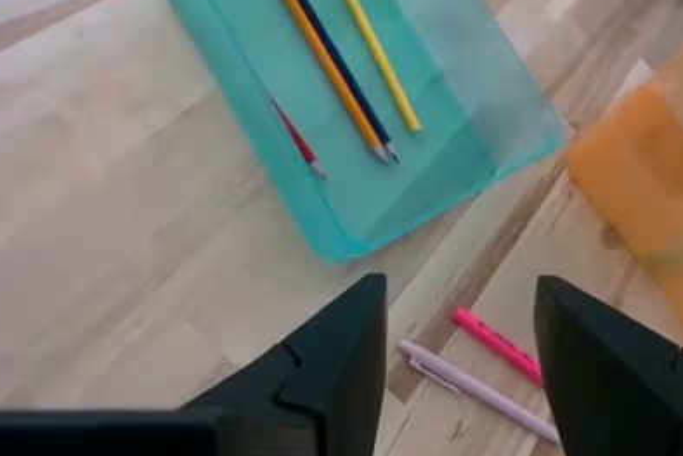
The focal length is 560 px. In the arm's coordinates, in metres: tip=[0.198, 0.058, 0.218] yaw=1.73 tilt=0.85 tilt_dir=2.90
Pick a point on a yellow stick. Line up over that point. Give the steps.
Yellow stick: at (368, 35)
Spot straight below the gripper: (263, 398)
Error right in the image ≈ 0.046 m
Error up in the image ≈ 0.264 m
Image right, in the arm's axes = (cos(yaw), sin(yaw)) = (cos(1.73), sin(1.73)) = (-0.159, 0.987)
Image up, in the arm's axes = (-sin(yaw), cos(yaw)) = (-0.987, -0.159)
Move = error right · image right + error up · image up = 0.046 · (-0.159, 0.987) + 0.264 · (-0.987, -0.159) = (-0.268, 0.003) m
Target = tip + move = (0.198, 0.058) + (-0.268, 0.003) = (-0.070, 0.061) m
Length of the move = √((-0.268)² + 0.003²) = 0.268 m
Lined up to begin with (within 0.02 m)? 0.268 ≥ 0.02, so no
